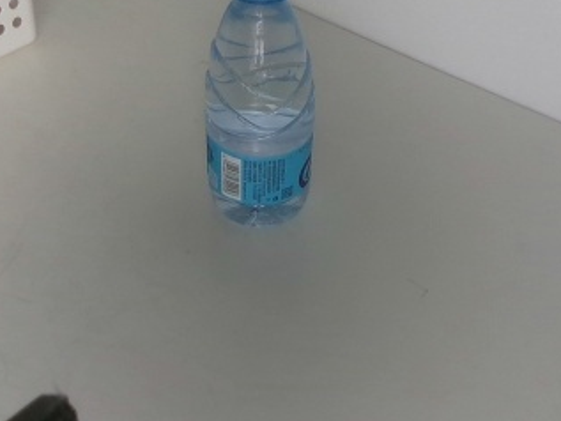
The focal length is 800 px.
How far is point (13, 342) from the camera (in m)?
0.447
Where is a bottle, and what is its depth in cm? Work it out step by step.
Pixel: (257, 78)
Edge pixels: (206, 88), (312, 88)
Size in pixels = 312 − 206 = 106 px
Physical size ≈ 6.2 cm
Depth = focal length × physical size / size in pixels = 800 × 6.2 / 106 = 46.8 cm
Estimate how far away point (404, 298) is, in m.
0.484
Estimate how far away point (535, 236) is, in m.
0.526
